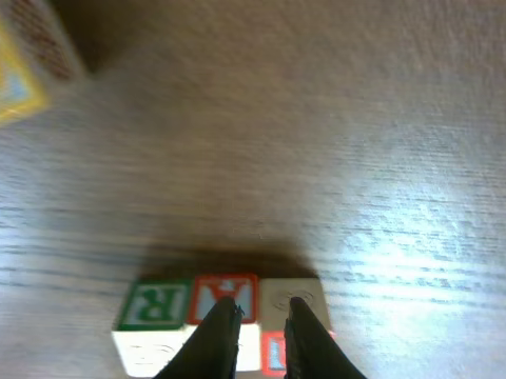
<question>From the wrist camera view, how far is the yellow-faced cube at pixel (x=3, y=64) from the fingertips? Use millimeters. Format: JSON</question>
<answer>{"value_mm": 96}</answer>
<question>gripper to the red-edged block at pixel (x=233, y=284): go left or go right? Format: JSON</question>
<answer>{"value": "left"}</answer>
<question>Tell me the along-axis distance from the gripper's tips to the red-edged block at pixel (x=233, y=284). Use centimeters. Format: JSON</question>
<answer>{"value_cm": 5.2}</answer>
